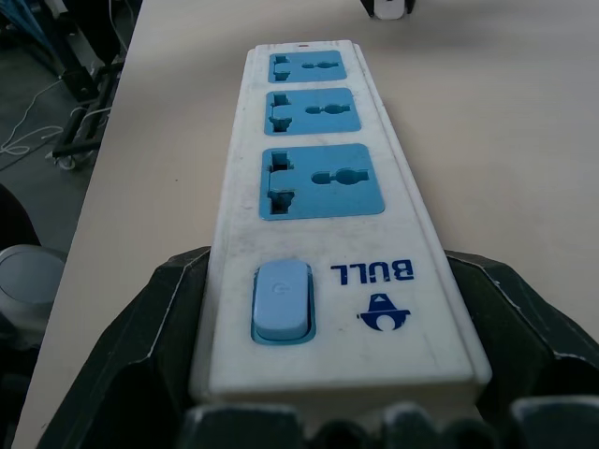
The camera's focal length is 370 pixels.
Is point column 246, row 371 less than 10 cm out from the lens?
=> yes
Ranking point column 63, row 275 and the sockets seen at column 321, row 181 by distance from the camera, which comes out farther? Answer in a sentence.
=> The farther one is point column 63, row 275.
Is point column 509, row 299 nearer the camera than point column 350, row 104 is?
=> yes
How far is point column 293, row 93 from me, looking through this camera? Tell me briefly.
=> Estimated at 14 cm.
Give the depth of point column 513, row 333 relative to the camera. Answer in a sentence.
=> The depth is 6 cm.
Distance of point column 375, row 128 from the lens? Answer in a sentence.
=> The depth is 12 cm.
